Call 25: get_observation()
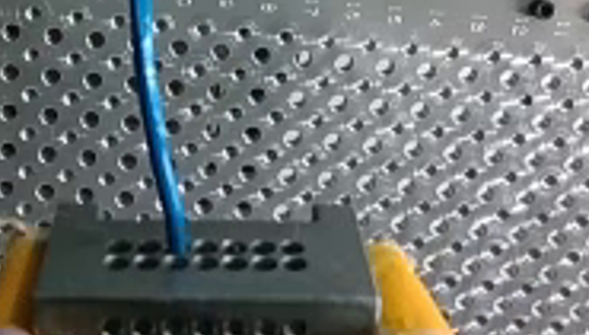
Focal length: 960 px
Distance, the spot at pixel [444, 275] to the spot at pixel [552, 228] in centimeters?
5.9
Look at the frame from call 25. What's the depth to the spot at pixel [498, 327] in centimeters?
52.5
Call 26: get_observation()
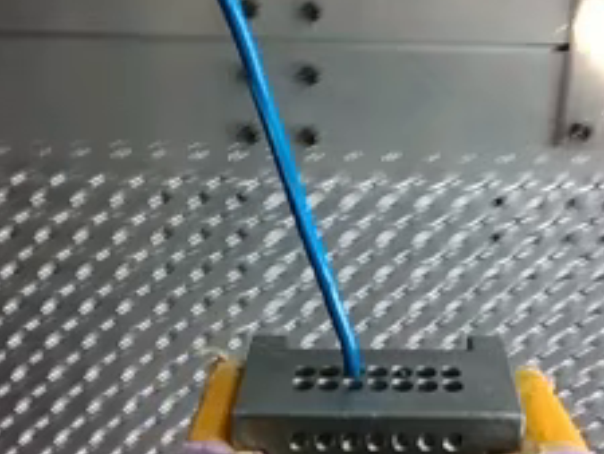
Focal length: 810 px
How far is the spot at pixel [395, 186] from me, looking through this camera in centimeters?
42.9
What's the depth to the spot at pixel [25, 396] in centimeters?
47.1
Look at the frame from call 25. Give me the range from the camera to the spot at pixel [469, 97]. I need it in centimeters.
47.8
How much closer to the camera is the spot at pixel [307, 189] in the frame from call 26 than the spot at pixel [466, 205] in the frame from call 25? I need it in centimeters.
6.8
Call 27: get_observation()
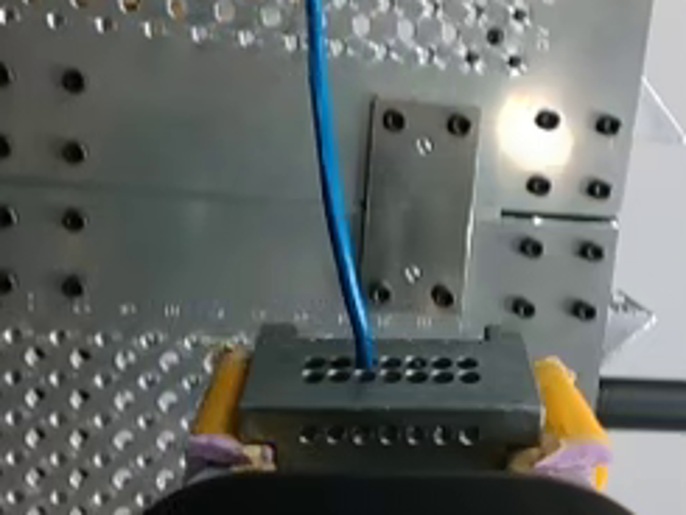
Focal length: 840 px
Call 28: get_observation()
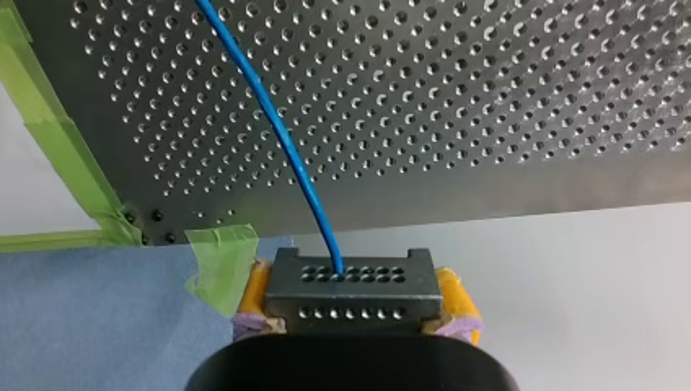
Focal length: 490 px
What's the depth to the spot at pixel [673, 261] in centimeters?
59.1
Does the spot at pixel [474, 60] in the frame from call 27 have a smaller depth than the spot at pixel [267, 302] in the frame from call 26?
yes
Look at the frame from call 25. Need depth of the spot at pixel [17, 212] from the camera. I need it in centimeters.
47.3
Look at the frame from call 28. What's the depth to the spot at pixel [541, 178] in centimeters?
40.9
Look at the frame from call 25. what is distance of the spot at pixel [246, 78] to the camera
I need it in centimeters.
46.2
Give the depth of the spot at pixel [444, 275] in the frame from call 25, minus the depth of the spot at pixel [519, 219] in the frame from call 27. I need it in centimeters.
10.9
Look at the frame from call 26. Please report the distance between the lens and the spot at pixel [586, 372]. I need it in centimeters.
45.7
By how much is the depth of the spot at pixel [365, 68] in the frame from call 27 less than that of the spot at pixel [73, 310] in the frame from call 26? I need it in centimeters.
7.5
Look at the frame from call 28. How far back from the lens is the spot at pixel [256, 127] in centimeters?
39.5
